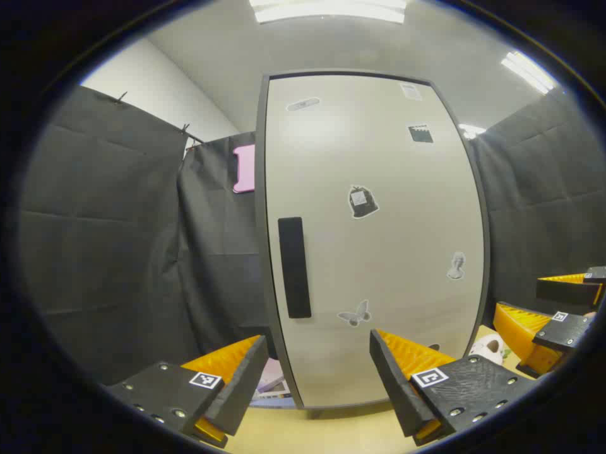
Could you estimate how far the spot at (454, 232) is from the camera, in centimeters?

Roughly 26.7cm

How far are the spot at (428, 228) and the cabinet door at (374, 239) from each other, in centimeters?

Roughly 9.5cm

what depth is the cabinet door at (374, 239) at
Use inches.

Roughly 10.9in

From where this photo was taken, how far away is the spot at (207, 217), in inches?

Roughly 39.3in

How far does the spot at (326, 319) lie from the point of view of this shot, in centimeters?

Roughly 27.3cm

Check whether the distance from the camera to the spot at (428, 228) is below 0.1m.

No

